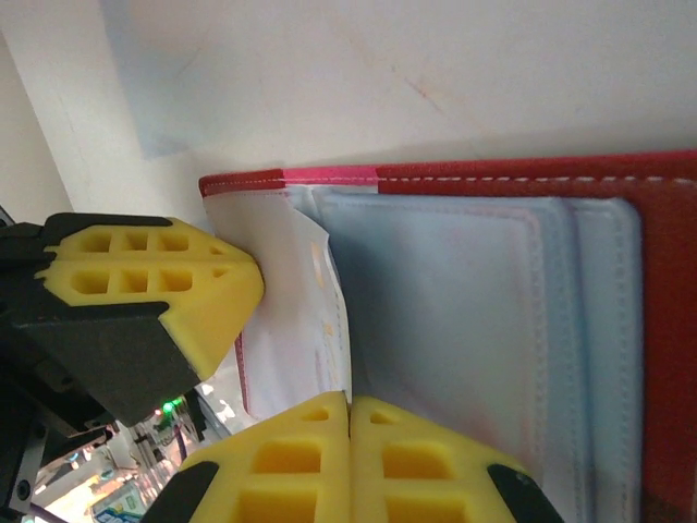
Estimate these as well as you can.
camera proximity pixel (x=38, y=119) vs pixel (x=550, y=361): pixel (x=550, y=361)
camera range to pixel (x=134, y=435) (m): 1.17
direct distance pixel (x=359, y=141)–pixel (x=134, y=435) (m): 1.33
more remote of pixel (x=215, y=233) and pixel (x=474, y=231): pixel (x=215, y=233)
